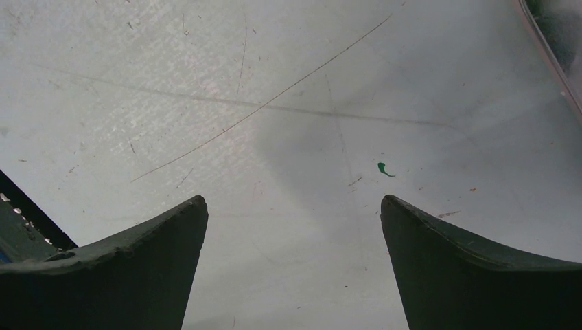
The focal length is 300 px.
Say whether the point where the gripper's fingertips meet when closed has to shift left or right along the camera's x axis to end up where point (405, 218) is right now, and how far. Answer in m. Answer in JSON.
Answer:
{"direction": "right", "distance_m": 0.045}

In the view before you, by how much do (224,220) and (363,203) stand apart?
0.317 ft

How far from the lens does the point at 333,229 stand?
0.645 ft

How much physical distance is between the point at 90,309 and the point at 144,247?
0.024 meters

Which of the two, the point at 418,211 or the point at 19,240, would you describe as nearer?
the point at 418,211

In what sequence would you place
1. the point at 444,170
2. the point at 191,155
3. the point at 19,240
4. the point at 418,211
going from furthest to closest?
1. the point at 19,240
2. the point at 191,155
3. the point at 444,170
4. the point at 418,211

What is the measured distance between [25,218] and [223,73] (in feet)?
0.719

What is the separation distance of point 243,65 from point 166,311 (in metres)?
0.120

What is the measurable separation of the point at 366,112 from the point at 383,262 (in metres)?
0.107

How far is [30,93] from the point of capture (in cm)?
18.9

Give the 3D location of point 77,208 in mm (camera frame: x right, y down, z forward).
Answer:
(-168, 34, 228)

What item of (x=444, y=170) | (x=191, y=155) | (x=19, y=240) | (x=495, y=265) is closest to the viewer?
(x=495, y=265)

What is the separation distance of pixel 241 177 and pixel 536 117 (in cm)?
16.5

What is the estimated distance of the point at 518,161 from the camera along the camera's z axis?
0.157 metres

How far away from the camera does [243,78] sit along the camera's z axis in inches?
6.39

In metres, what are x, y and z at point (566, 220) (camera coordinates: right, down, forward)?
(0.156, 0.031, 0.167)

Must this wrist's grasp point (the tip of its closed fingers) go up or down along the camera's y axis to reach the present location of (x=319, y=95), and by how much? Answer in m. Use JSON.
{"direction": "up", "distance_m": 0.055}

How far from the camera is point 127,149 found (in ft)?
0.642

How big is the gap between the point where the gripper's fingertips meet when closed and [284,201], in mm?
44

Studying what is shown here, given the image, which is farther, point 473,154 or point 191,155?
point 191,155

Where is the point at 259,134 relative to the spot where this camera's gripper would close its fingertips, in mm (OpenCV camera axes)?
(-20, -36, 26)

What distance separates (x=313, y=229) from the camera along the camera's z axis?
0.654 feet

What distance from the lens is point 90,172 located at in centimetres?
20.9

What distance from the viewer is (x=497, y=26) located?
13.3 cm

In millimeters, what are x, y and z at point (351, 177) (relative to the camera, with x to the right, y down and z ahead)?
(35, 7, 178)

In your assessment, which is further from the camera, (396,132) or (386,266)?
(386,266)

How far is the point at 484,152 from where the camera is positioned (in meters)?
0.158
